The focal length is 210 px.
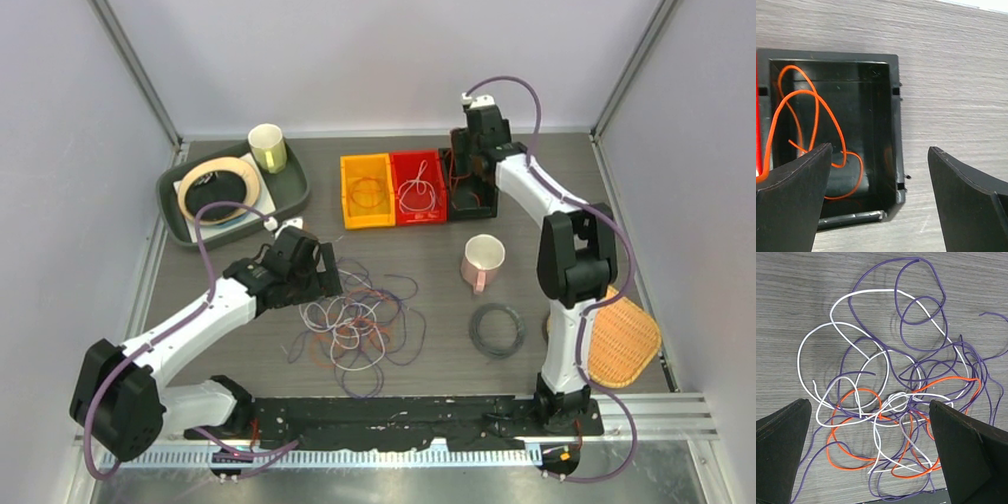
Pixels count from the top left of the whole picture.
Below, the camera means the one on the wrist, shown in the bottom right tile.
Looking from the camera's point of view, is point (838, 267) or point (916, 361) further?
point (916, 361)

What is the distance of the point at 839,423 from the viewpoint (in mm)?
230

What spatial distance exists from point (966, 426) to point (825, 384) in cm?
15.8

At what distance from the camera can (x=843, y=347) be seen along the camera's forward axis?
0.210 metres

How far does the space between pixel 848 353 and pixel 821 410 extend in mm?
70

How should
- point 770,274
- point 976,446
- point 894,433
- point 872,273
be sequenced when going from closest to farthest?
point 976,446 → point 770,274 → point 872,273 → point 894,433

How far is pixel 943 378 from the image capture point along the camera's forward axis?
0.764ft

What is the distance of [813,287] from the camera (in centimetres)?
18.5

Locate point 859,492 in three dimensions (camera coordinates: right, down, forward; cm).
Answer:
(-3.1, 15.6, 27.8)

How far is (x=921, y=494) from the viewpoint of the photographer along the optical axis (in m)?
0.316

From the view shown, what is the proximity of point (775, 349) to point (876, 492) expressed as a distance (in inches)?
9.16

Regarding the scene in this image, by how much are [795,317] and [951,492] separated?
0.183 meters

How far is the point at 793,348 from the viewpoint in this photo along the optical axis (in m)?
0.196

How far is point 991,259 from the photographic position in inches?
9.05

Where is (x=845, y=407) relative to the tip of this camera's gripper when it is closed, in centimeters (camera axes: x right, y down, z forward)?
(-3.3, 1.4, 8.2)

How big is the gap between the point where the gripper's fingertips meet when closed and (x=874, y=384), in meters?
0.086

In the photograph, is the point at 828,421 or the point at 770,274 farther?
the point at 828,421

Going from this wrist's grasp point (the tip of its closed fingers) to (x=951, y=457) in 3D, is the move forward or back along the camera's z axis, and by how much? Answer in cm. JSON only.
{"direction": "back", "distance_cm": 4.0}

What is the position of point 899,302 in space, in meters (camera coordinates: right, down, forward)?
(0.017, -0.078, 0.214)

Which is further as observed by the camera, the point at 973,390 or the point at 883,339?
the point at 973,390

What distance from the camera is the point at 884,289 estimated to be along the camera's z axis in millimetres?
204

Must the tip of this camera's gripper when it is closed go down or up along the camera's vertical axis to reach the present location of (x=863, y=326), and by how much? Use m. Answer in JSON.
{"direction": "up", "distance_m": 0.071}

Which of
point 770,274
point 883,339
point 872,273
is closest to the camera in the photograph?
point 770,274

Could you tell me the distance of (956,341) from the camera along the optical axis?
24.9 cm

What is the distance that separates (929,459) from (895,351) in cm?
17.4

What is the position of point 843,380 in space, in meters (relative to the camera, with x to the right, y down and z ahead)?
(-0.042, 0.003, 0.221)

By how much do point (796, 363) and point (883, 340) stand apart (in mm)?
92
